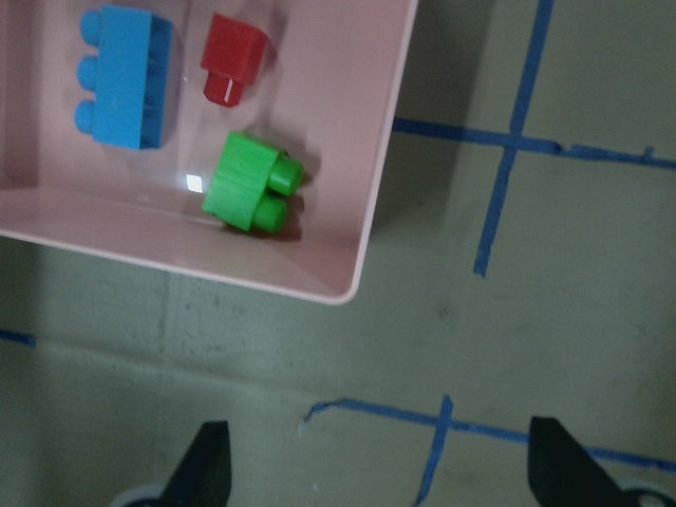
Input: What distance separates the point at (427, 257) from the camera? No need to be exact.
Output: about 15 in
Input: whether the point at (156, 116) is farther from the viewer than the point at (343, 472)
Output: no
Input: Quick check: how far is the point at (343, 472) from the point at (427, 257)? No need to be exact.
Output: about 8 in
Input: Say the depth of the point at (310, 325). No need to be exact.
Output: about 16 in
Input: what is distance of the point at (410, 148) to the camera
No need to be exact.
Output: about 14 in
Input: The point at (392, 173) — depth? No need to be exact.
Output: about 15 in
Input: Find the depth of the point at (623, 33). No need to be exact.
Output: about 13 in
